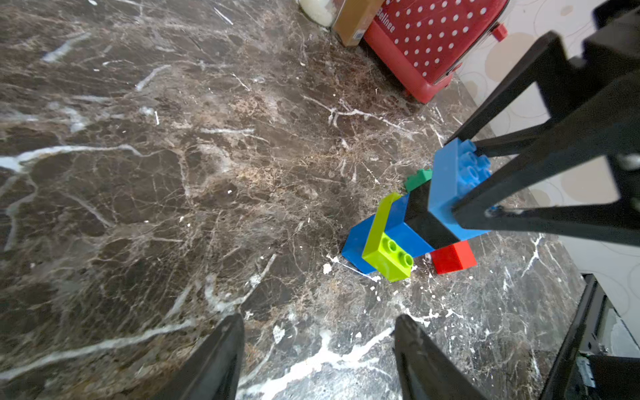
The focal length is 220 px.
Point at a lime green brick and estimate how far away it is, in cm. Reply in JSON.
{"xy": [388, 257], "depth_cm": 16.0}
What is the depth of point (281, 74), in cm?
27.6
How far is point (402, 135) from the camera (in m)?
0.356
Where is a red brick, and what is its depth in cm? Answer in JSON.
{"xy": [453, 257], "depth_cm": 25.2}
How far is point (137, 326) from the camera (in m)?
0.130
